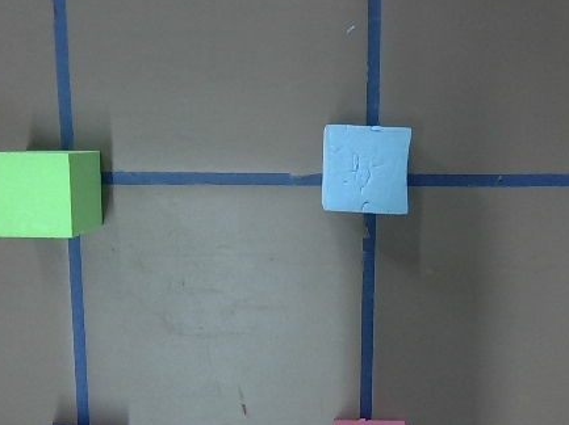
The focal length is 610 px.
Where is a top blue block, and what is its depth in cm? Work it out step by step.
Position in the image: (365, 158)
Endpoints: (364, 213), (367, 126)
Span in the image = sqrt((367 - 364)^2 + (213 - 126)^2) = 87 px
Actual span ≈ 6.0 cm
Depth = focal length * actual span / span in the image = 610 * 6.0 / 87 = 42.1 cm
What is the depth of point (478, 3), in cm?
45.9
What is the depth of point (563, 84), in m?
0.467
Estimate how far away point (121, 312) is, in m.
0.504
